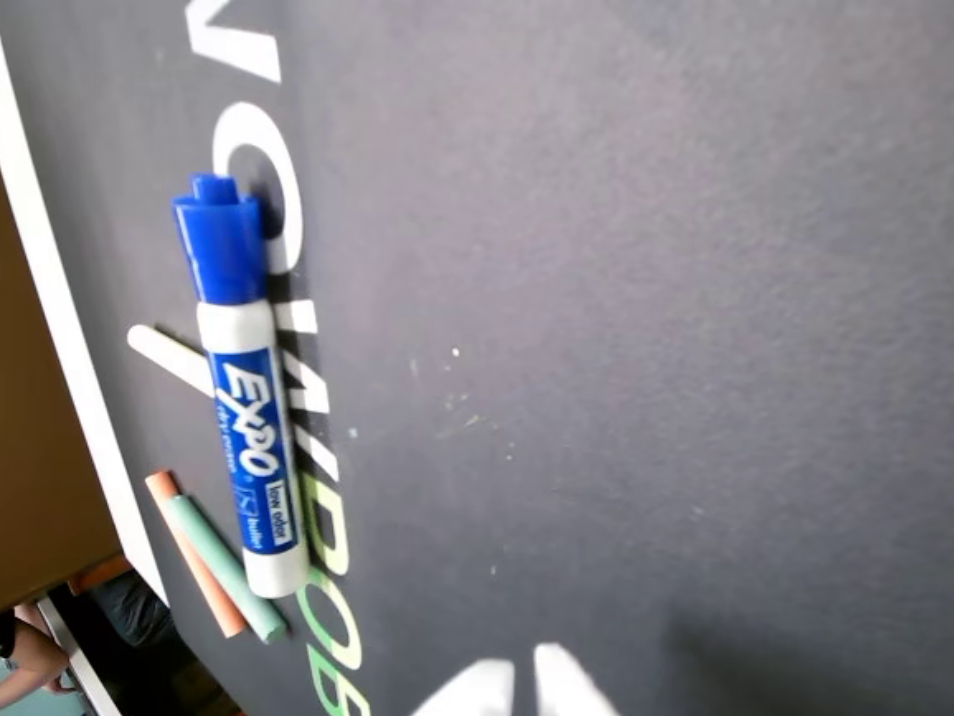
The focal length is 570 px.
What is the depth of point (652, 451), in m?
0.087
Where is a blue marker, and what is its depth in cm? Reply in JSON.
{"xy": [218, 223], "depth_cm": 12.8}
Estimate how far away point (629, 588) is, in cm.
9.9
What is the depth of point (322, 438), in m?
0.155
